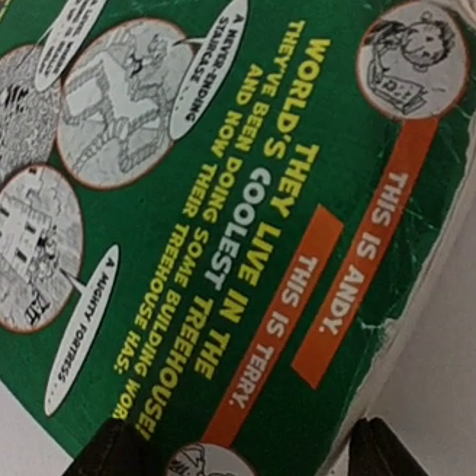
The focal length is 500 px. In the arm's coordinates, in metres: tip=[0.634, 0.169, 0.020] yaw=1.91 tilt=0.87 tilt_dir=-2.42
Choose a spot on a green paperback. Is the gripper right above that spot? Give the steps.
Green paperback: at (206, 203)
Where the gripper would land: (264, 439)
Gap right in the picture ~ -0.005 m
Gap up in the picture ~ 0.047 m
Picture right, in the arm's axes = (cos(yaw), sin(yaw)) = (cos(1.91), sin(1.91)) = (-0.333, 0.943)
Picture up, in the arm's axes = (-sin(yaw), cos(yaw)) = (-0.943, -0.333)
Move = gap right * picture right + gap up * picture up = -0.005 * (-0.333, 0.943) + 0.047 * (-0.943, -0.333) = (-0.043, -0.020) m
Goal = tip + move = (0.634, 0.169) + (-0.043, -0.020) = (0.591, 0.149) m
Length of the move = sqrt((-0.043)**2 + (-0.020)**2) = 0.047 m
Lined up (within 0.02 m)? 0.047 >= 0.02, so no
